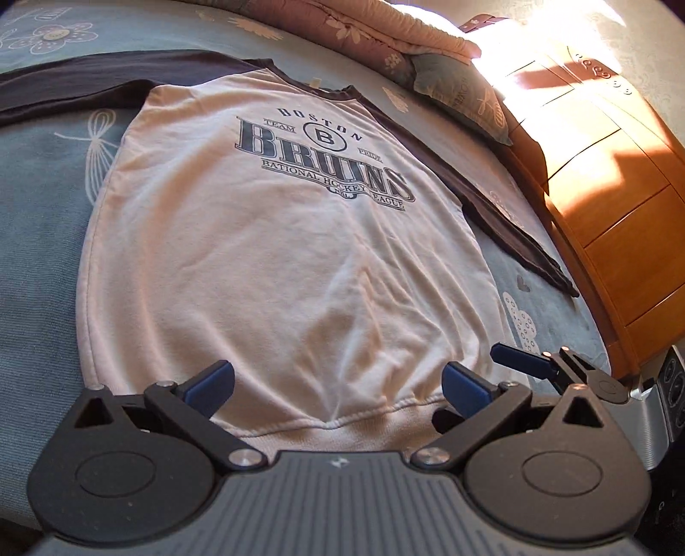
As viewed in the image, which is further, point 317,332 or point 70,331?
point 317,332

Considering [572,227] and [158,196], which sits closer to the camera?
[158,196]

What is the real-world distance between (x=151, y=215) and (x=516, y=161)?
1.106m

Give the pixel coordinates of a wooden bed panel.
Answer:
[621,214]

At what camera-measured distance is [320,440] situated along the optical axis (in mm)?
166

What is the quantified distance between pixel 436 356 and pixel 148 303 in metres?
0.212

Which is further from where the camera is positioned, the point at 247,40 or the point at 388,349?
the point at 247,40

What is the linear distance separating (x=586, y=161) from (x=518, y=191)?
0.271 m

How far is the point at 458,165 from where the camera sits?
0.632m

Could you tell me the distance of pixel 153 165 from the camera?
0.201 metres

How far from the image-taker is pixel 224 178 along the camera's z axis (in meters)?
0.238

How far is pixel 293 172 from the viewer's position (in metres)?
0.290

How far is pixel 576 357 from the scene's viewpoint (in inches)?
8.58

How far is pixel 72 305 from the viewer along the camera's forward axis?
0.130 m

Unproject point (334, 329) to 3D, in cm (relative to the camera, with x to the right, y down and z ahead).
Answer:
(-0.3, 2.7, 21.1)

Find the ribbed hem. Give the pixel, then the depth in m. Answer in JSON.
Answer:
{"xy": [343, 424], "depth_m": 0.178}

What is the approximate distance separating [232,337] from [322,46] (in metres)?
0.912

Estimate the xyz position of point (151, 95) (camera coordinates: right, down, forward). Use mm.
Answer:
(-181, -187, 225)

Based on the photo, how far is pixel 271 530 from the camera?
41mm

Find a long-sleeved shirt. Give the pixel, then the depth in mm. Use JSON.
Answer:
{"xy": [278, 257], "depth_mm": 227}
